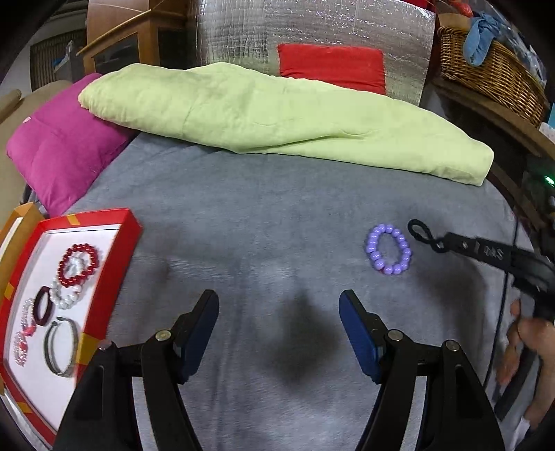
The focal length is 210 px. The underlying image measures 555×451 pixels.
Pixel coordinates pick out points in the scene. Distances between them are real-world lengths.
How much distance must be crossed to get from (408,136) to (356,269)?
29.3cm

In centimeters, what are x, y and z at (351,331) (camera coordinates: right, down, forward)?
(3.6, 4.6, 9.2)

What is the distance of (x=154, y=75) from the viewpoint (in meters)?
0.262

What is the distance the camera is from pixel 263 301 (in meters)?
0.164

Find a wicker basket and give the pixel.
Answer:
[493,69]

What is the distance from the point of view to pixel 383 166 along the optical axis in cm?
30.7

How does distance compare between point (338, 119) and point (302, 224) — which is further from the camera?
point (338, 119)

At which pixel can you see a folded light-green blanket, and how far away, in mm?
(278,118), 293 mm

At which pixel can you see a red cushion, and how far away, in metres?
[331, 68], 0.571 metres

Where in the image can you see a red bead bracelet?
[79,264]

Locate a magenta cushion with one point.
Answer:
[56,153]

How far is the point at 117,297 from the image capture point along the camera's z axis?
0.151m

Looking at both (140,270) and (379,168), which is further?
(379,168)

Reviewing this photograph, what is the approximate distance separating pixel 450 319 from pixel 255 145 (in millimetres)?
338

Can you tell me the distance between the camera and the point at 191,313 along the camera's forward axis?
0.089 metres

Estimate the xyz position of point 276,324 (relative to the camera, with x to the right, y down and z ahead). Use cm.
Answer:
(0.0, 6.5, 15.1)

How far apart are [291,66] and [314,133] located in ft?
1.875

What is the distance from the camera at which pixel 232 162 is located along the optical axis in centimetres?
30.1

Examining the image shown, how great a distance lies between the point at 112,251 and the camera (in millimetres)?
145

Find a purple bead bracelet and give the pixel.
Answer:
[389,249]

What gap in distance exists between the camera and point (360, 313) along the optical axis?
9.0 cm

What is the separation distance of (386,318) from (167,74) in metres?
0.506

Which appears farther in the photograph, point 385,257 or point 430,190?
point 430,190
